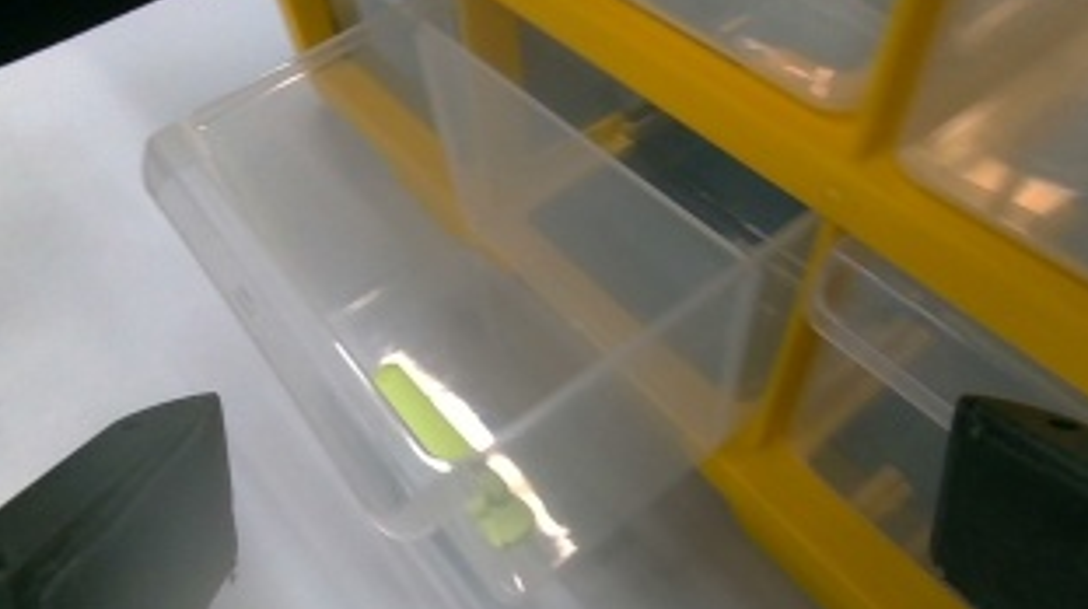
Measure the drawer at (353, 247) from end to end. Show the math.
Real size ≈ 14.8 cm
Opposite edges: (152, 141), (718, 440)
Apparent size = √((718 - 152)² + (440 - 141)²) = 640 px
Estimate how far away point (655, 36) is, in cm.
14.9
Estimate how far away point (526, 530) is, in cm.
15.2
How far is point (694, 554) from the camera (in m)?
0.21
